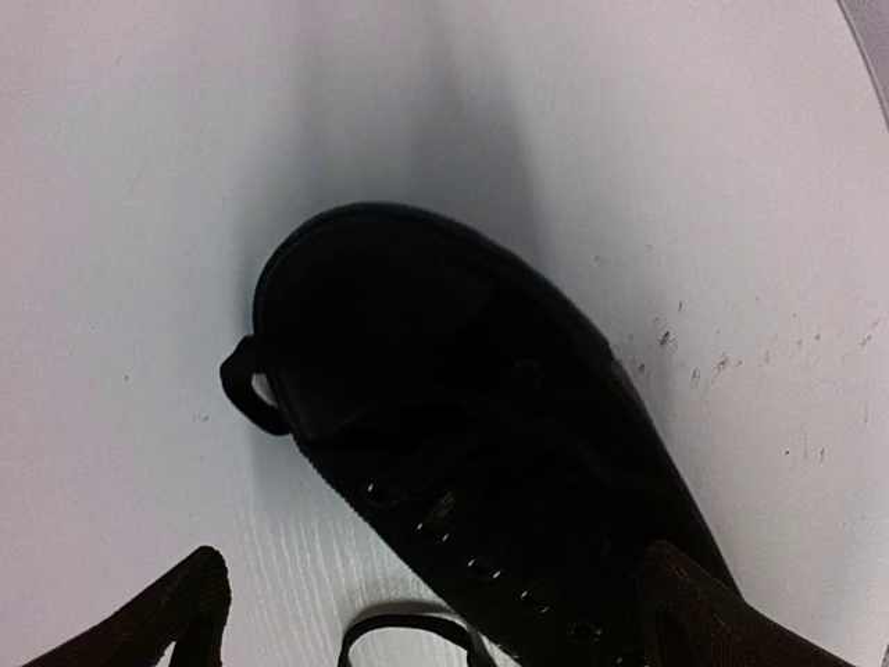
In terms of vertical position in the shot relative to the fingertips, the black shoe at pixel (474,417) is further up.
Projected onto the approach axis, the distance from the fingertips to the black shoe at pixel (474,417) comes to 4 cm.
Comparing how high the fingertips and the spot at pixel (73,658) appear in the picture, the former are higher.
